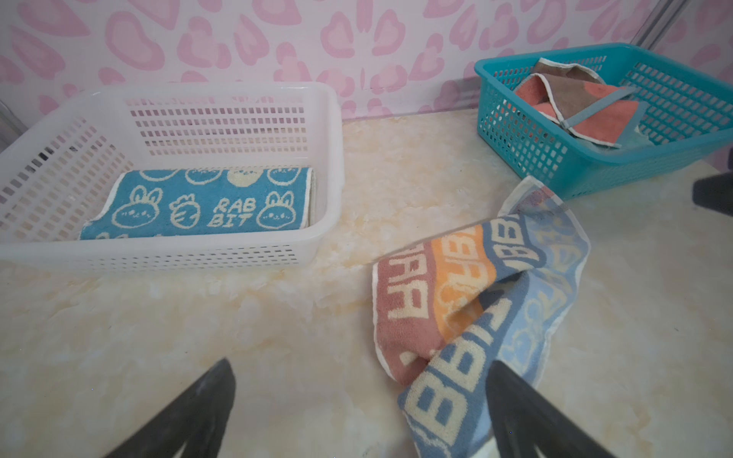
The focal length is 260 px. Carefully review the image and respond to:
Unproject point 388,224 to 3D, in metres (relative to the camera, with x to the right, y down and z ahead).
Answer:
(0.042, -0.004, 0.356)

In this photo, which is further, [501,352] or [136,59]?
[136,59]

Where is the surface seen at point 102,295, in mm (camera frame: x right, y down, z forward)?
(-287, 71, 288)

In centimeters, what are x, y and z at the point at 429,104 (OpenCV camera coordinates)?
(15.7, -25.1, 55.8)

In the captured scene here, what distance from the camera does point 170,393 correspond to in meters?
0.24

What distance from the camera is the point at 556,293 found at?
27.2cm

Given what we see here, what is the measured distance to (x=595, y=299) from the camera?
297 mm

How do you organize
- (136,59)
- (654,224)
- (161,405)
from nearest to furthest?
1. (161,405)
2. (654,224)
3. (136,59)

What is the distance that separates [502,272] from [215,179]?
380mm

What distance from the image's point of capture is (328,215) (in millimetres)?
227

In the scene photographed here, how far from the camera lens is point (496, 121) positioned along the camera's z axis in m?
0.42

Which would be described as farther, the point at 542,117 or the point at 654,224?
the point at 654,224

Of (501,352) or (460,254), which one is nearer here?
(501,352)

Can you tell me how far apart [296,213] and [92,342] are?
24.0 cm

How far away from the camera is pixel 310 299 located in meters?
0.29

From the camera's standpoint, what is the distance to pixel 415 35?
1.497 ft

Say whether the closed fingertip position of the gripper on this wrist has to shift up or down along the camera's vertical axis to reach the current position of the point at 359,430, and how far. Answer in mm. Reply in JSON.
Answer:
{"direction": "down", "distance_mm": 114}

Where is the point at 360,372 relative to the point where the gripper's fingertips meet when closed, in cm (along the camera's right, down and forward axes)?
(0.4, 8.1, 15.6)

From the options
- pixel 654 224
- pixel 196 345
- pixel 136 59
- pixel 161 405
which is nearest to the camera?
pixel 161 405

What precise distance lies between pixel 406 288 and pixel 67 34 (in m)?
0.57

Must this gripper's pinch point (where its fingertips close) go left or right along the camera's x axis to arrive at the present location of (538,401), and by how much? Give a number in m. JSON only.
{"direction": "right", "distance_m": 0.051}

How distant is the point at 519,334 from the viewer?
23.5cm

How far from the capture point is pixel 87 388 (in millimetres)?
237

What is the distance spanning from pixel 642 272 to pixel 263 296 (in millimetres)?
462

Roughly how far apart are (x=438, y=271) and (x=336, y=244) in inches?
5.25

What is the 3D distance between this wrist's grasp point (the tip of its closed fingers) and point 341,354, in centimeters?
17.9

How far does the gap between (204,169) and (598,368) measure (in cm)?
52.3
